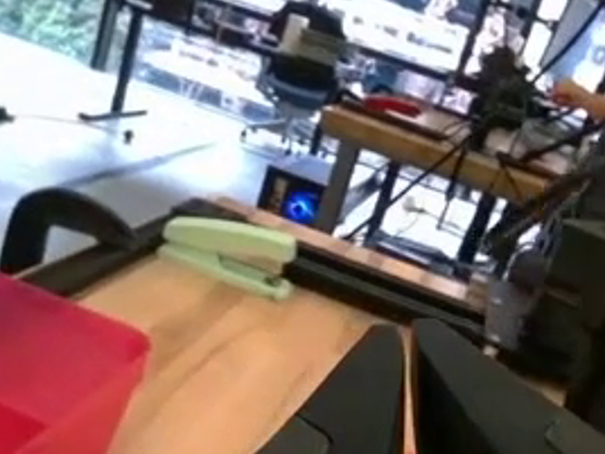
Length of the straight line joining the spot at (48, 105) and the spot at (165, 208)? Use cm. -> Straight line: 135.7 cm.
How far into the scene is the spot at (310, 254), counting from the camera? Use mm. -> About 722 mm.
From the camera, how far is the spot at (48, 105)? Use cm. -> 417.3 cm.
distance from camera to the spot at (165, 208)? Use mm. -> That's 3279 mm.
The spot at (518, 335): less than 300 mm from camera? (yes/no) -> no
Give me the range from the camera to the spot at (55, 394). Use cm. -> It's roughly 38.6 cm from the lens.
